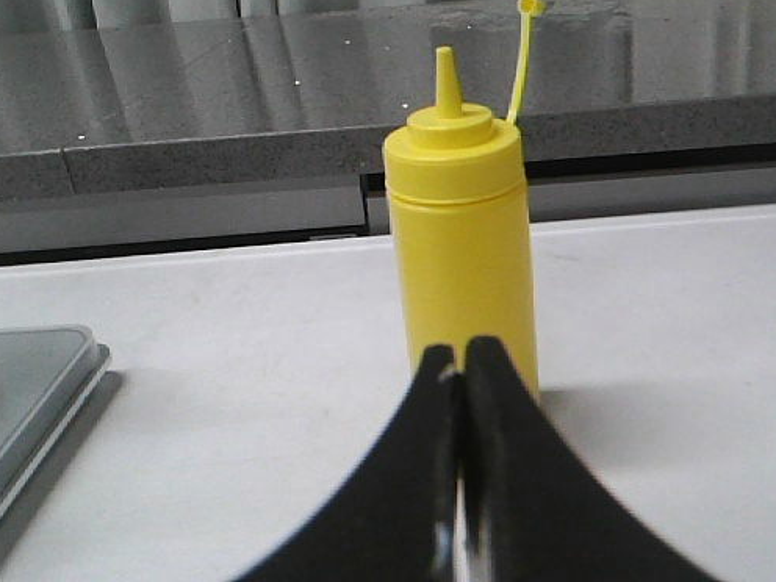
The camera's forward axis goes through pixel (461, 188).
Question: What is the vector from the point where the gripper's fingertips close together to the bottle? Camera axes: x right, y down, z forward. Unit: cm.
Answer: -0.4, -3.1, 19.7

